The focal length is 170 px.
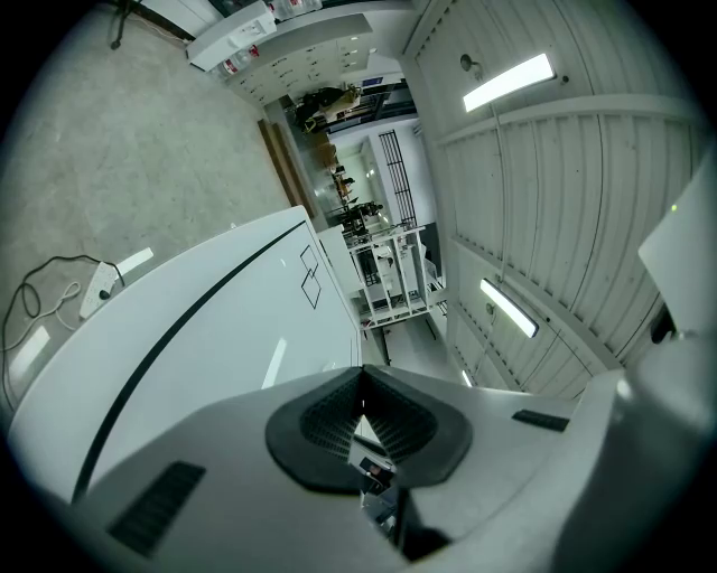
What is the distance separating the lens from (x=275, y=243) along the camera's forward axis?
0.26 meters

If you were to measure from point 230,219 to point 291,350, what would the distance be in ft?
4.42

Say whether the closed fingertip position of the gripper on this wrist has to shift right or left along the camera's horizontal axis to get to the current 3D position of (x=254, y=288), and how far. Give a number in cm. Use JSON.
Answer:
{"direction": "left", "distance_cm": 13.8}

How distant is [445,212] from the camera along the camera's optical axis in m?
2.83

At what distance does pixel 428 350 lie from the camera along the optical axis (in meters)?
3.51

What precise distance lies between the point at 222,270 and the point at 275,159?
2.63m

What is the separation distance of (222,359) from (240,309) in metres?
0.06

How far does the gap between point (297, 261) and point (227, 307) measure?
0.20 metres

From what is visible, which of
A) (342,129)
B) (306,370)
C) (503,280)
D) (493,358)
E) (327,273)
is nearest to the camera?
(306,370)

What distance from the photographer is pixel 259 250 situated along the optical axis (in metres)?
0.22

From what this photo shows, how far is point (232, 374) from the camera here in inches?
4.86

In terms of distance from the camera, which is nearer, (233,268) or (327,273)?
(233,268)

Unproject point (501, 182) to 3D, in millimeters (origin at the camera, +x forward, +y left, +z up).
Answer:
(1505, -1691, 1212)

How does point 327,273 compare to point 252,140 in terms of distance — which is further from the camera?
point 252,140

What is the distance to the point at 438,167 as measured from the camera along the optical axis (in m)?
2.43

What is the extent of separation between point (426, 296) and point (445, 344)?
1377 mm

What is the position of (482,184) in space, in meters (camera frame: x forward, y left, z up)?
(1.849, -1.688, 1.383)

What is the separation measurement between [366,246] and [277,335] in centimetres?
263.8

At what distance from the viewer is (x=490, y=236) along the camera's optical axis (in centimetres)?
208.4

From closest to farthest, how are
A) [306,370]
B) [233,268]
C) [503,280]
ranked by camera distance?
[233,268], [306,370], [503,280]

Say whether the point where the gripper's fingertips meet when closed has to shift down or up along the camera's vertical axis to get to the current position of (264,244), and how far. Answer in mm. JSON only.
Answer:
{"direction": "up", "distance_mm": 113}

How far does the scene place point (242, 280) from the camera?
172mm

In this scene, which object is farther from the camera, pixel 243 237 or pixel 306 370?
pixel 306 370

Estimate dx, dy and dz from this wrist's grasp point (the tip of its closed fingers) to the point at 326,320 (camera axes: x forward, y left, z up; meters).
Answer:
(0.277, 0.086, -0.033)

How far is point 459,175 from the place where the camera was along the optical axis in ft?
7.31

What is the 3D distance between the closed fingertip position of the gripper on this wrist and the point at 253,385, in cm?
13.1

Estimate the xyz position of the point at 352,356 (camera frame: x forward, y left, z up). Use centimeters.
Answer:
(48.8, 2.3, -21.9)
